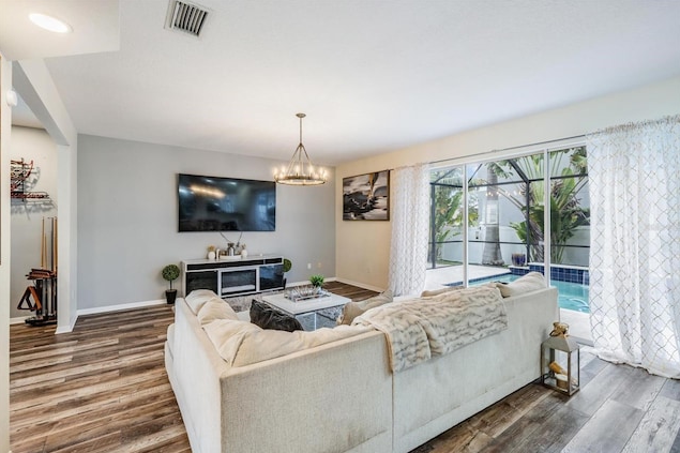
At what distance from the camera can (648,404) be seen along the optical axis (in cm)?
222

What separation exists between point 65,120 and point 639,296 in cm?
623

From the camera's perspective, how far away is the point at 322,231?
6.63 meters

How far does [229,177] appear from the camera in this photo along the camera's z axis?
547 cm

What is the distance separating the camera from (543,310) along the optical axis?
2.48 meters

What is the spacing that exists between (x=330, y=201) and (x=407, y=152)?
2.20 metres

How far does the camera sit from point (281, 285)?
5601 mm

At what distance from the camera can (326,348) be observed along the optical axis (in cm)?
140

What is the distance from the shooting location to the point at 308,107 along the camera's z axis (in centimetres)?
333

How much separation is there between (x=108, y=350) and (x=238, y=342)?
2.79 meters

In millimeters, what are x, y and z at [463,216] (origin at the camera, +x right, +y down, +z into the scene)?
(1877, -148, 4556)

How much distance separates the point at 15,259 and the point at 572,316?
732 centimetres

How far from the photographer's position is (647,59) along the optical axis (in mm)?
2399

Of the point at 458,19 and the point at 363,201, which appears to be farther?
the point at 363,201

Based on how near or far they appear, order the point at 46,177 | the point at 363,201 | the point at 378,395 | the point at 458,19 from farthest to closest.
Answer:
the point at 363,201 → the point at 46,177 → the point at 458,19 → the point at 378,395

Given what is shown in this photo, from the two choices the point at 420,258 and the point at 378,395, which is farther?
the point at 420,258

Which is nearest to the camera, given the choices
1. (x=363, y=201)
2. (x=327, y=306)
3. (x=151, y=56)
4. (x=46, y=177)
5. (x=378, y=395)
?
(x=378, y=395)

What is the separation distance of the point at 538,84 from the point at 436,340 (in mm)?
2615

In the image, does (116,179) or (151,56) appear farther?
(116,179)

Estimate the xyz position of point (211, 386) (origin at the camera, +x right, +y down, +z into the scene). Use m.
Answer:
(-0.53, 0.66, 1.24)

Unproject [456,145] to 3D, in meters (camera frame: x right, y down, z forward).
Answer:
(1.73, -1.20, 4.42)

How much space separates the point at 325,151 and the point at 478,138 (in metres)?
2.49

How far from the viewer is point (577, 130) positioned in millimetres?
3275
